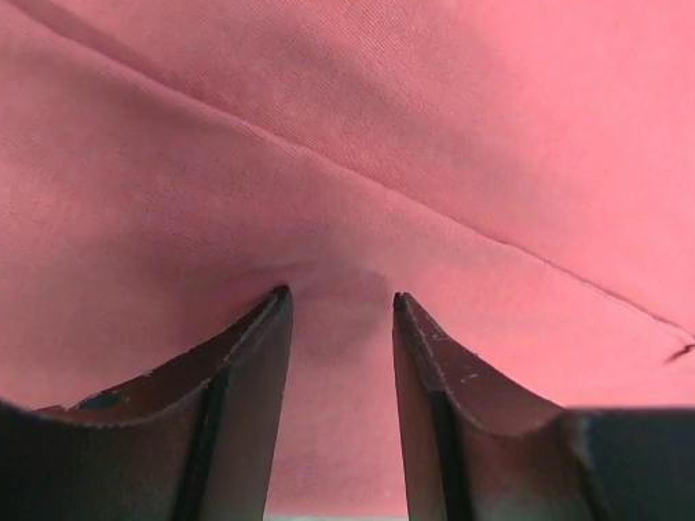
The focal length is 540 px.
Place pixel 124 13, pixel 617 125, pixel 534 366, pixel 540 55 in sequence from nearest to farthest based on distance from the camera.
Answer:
pixel 124 13
pixel 540 55
pixel 617 125
pixel 534 366

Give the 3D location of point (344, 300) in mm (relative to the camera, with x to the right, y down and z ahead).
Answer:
(-1, 12, 162)

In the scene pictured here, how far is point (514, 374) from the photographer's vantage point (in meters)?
0.219

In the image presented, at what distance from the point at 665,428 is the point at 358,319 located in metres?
0.137

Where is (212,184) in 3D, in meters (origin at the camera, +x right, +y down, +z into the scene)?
(-0.032, -0.018, 0.127)

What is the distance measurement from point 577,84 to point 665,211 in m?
0.085

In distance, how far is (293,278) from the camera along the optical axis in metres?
0.150

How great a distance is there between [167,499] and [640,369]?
0.851ft

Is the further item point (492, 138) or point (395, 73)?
point (492, 138)

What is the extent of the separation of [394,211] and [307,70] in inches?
1.86

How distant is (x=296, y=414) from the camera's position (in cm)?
17.4

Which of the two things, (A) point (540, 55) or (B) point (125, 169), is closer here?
(B) point (125, 169)

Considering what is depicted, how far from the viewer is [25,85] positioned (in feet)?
0.334

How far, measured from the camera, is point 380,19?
0.415 feet

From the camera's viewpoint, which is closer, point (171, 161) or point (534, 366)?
point (171, 161)

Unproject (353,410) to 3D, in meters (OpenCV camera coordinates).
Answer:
(0.002, 0.051, 0.185)

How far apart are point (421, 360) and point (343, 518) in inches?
5.74

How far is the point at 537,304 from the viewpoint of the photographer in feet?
0.666

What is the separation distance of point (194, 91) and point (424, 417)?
0.083 m

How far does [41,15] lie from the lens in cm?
9.8

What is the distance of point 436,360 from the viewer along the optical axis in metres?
0.095

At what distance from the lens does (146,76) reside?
0.110 m

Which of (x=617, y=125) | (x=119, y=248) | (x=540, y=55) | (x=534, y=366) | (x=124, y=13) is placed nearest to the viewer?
(x=124, y=13)
